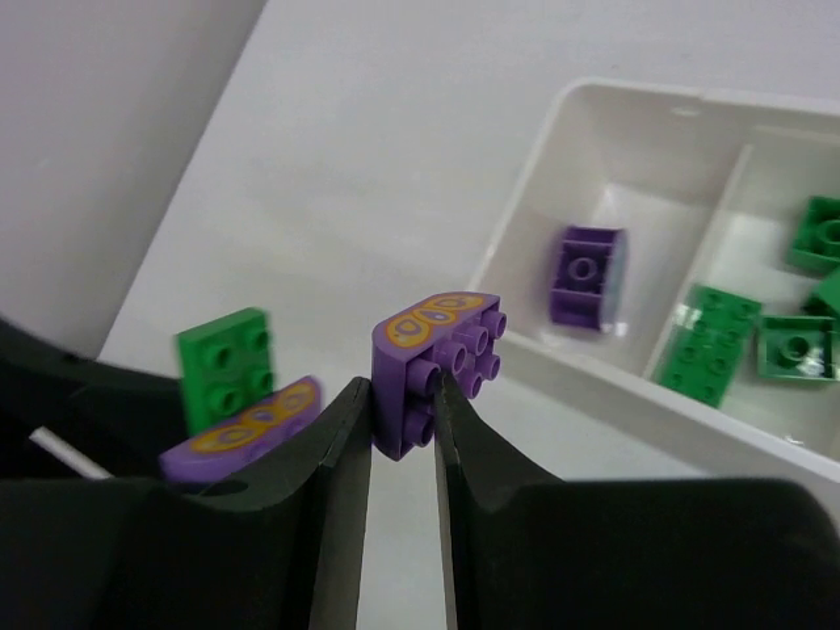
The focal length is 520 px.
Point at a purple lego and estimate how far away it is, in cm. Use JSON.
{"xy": [450, 331], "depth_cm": 15.1}
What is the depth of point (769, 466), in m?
0.27
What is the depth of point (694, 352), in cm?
27.5
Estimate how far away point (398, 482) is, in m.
0.36
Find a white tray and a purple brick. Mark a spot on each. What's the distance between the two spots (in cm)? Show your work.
White tray: at (706, 173), depth ≈ 28.4 cm
Purple brick: at (591, 255), depth ≈ 29.6 cm
Gap in the image plane ≈ 7.5 cm
Depth gap = 29.6 - 28.4 = 1.2 cm
Total distance = √(gap in the image plane² + depth gap²) = √(7.5² + 1.2²) = 7.6 cm
